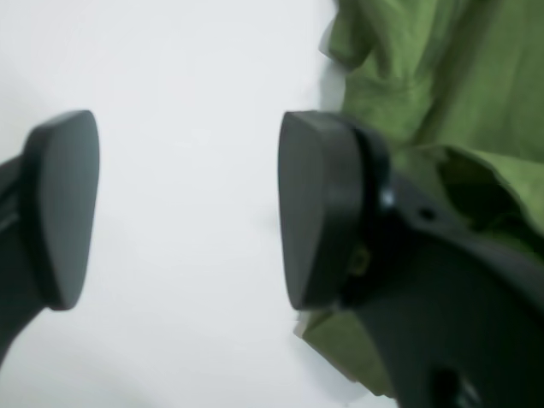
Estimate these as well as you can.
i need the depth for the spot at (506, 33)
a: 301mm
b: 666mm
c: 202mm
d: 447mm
a

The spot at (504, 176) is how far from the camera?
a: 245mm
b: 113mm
a

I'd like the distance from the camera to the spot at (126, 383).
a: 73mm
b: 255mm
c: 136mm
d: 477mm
b

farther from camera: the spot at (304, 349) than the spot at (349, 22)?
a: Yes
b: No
b

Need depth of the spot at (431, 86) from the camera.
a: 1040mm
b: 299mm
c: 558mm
b

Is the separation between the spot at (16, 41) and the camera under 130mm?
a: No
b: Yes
a

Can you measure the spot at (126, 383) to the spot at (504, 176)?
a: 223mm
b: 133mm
a

